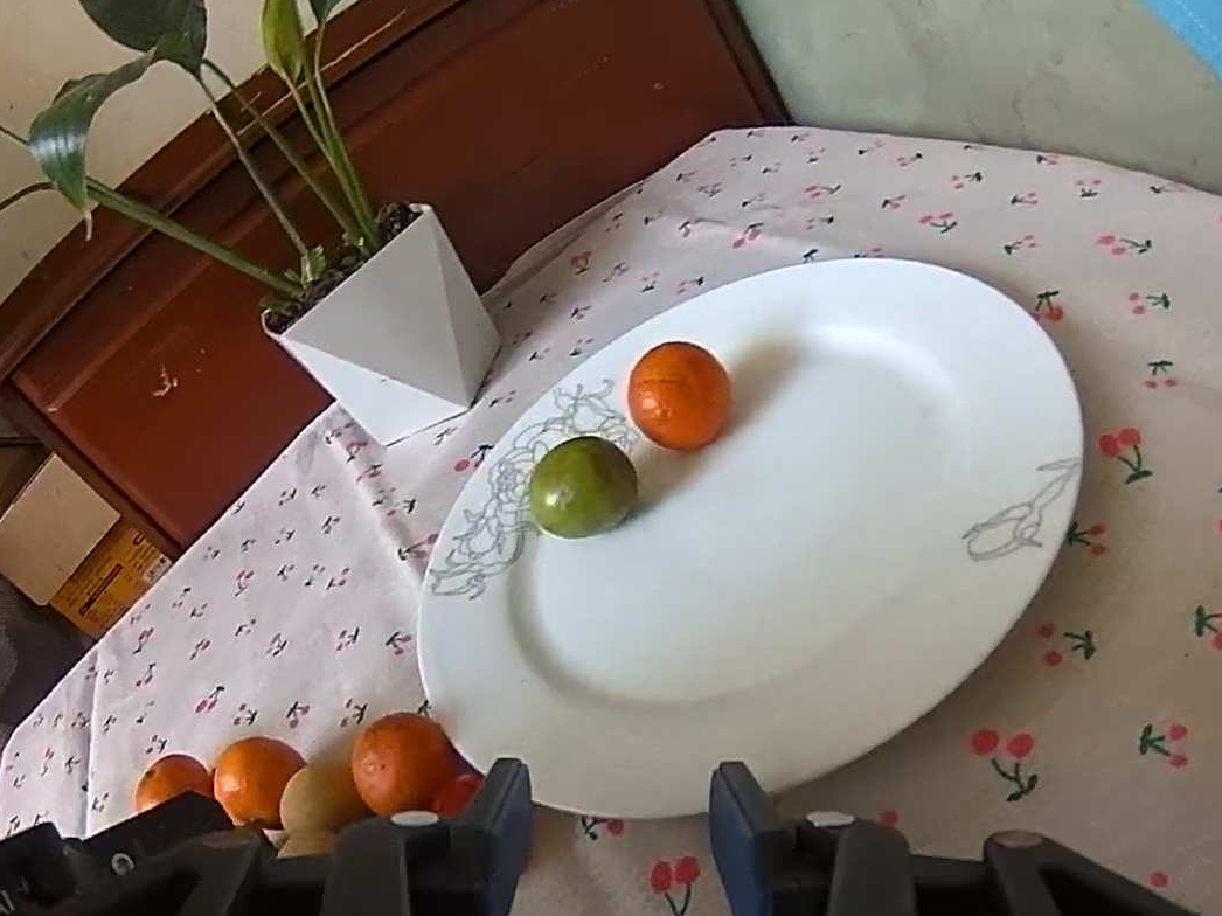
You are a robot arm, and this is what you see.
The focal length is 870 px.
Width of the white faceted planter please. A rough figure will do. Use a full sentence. From the image, the width of the white faceted planter is estimated at 8 centimetres.
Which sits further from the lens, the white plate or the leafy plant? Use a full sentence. Comparing the leafy plant with the white plate, the object at greater depth is the leafy plant.
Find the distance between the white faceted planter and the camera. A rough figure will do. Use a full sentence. In camera coordinates, the white faceted planter has a depth of 36 centimetres.
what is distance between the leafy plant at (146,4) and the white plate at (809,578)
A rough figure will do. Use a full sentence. Going straight from the leafy plant at (146,4) to the white plate at (809,578) covers 40 centimetres.
